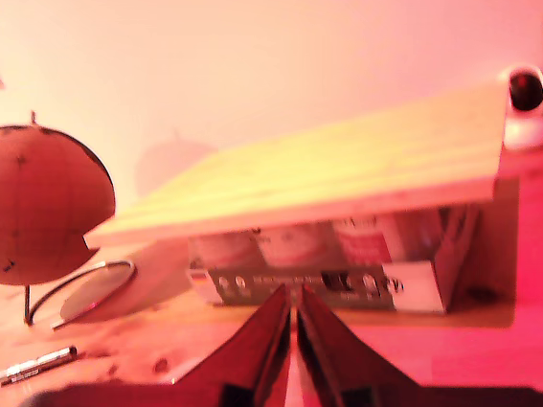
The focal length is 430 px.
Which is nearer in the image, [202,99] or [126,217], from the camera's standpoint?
[126,217]

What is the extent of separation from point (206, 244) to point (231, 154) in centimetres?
21.8

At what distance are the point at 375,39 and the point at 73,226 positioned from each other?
54.9 centimetres

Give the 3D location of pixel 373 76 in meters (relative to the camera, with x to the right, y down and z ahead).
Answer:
(0.170, -0.212, 0.720)

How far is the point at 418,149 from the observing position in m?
0.391

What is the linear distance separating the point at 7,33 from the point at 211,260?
2.451 feet

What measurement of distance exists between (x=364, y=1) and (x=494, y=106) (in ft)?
1.112

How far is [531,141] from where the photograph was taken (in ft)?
2.106

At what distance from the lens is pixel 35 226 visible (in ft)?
2.050

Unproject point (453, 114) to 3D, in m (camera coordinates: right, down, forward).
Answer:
(0.192, -0.094, 0.455)

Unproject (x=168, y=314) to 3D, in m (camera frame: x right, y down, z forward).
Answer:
(-0.138, 0.149, 0.587)

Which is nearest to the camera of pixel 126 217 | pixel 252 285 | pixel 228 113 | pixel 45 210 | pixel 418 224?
pixel 418 224

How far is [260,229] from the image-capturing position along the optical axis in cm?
45.2

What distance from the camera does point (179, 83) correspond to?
843 millimetres

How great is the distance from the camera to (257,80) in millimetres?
789

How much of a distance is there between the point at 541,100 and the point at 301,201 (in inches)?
18.34

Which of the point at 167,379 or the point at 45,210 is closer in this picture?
the point at 167,379

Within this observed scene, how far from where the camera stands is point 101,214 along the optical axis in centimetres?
69.6

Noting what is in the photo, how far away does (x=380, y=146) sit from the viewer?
1.449 feet

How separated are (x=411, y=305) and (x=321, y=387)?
0.339 m

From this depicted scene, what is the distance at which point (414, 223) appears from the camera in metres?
0.382

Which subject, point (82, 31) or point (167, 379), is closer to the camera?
point (167, 379)

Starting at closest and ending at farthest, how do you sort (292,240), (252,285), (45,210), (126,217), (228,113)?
(292,240) < (252,285) < (126,217) < (45,210) < (228,113)
